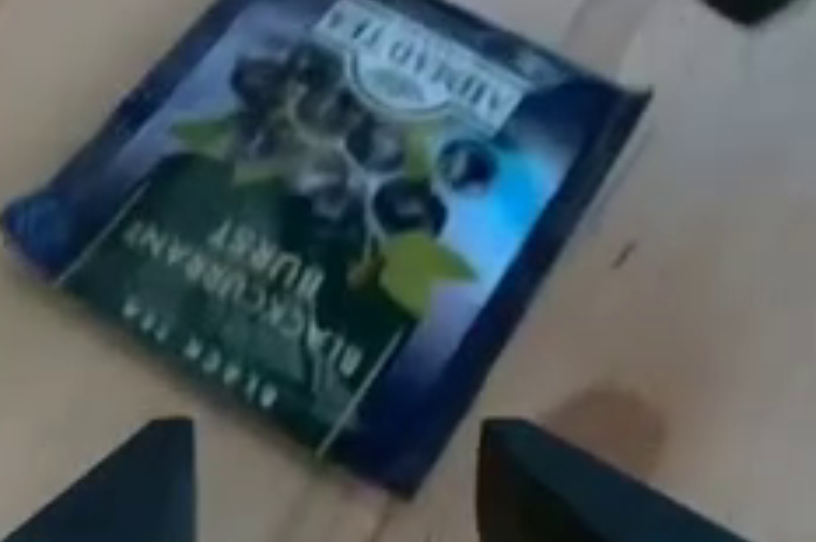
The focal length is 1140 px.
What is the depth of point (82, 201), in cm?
15.9
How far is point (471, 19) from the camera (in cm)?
17.6
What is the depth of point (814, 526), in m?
0.142
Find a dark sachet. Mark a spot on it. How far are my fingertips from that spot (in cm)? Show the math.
Where the fingertips would meet: pixel (357, 465), depth ≈ 10.9 cm
Dark sachet: pixel (309, 215), depth ≈ 15.8 cm
Forward = object depth - fingertip depth = 15.8 - 10.9 = 4.9 cm
Right of the fingertips ≈ -0.2 cm
Down from the fingertips ≈ -2.6 cm
Total distance = √(forward² + right² + down²) = √(4.9² + (-0.2)² + (-2.6)²) = 5.6 cm
